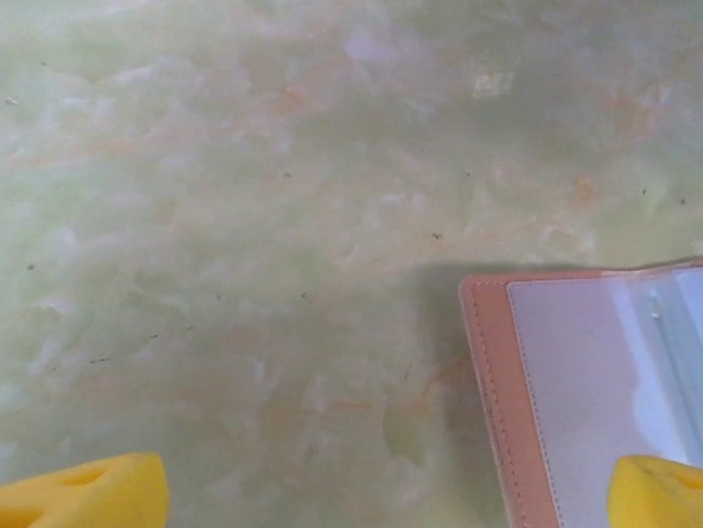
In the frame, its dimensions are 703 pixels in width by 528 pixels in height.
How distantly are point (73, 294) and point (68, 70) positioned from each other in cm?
9.0

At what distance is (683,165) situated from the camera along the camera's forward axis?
0.711ft

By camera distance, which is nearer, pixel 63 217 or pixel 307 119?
pixel 63 217

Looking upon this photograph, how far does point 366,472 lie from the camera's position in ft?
0.534

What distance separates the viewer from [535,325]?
174mm

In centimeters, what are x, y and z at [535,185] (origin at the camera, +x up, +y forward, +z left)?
(3.1, 20.7, -7.3)

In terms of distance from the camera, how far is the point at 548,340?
17.3 centimetres

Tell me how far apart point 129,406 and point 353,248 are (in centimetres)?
8.9

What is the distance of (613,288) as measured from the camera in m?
0.190

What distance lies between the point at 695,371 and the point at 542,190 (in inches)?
3.40

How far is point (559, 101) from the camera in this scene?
0.732 feet

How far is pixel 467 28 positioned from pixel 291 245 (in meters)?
0.129

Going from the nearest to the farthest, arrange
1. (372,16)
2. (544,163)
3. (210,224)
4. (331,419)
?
(331,419), (210,224), (544,163), (372,16)

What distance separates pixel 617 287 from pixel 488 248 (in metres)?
0.050

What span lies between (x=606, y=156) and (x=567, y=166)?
1.9 centimetres

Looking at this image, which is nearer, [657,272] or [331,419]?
[331,419]

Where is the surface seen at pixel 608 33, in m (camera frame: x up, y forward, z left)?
(0.107, 0.241, -0.119)

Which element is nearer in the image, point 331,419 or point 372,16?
point 331,419

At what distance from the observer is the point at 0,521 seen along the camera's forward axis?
0.070 metres

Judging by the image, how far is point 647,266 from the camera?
199 millimetres

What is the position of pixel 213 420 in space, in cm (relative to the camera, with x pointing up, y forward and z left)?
(-4.9, 16.5, 4.3)

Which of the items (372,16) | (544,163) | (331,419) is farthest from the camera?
(372,16)

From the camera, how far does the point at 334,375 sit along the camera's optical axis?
0.173 metres
